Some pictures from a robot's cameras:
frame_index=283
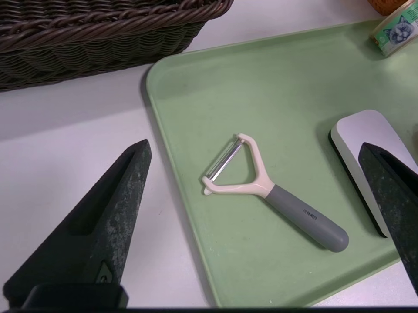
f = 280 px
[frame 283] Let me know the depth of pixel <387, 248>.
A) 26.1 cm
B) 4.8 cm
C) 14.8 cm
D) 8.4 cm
A) 26.1 cm

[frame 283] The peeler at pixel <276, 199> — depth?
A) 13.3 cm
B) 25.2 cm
B) 25.2 cm

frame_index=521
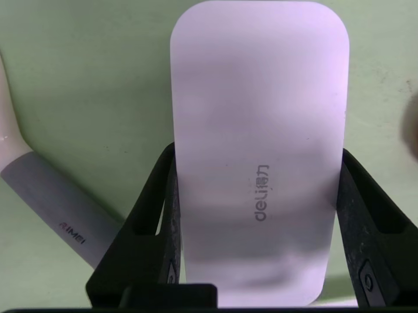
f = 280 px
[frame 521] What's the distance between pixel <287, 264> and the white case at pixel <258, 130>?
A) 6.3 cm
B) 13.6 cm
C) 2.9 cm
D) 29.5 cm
A) 6.3 cm

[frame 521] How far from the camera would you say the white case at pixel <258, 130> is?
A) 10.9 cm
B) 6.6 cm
A) 10.9 cm

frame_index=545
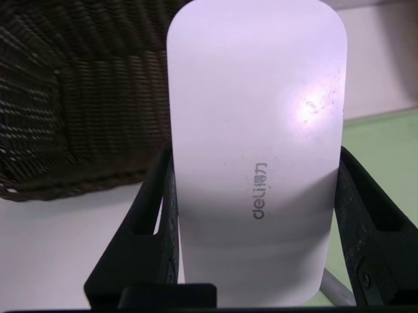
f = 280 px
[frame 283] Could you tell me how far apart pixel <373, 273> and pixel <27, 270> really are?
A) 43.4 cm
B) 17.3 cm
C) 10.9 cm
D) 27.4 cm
D) 27.4 cm

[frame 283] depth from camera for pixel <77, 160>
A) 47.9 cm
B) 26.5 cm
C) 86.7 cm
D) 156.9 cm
B) 26.5 cm

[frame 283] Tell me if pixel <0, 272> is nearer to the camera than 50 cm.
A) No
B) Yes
B) Yes

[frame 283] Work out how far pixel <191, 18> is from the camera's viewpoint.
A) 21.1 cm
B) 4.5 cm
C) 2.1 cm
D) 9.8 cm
A) 21.1 cm

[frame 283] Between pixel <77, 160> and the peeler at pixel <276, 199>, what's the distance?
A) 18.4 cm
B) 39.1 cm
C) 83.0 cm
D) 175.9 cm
A) 18.4 cm

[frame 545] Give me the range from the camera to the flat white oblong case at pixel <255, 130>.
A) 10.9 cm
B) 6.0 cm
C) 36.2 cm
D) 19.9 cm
A) 10.9 cm

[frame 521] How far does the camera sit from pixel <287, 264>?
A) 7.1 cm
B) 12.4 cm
B) 12.4 cm

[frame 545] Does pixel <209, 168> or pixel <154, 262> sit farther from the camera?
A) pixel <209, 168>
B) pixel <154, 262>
A) pixel <209, 168>

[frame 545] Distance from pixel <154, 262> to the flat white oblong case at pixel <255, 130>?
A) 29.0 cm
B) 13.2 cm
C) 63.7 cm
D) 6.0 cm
D) 6.0 cm

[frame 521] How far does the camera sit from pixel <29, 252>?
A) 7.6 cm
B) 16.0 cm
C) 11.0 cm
B) 16.0 cm

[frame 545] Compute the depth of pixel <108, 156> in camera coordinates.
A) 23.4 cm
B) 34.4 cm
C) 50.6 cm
B) 34.4 cm

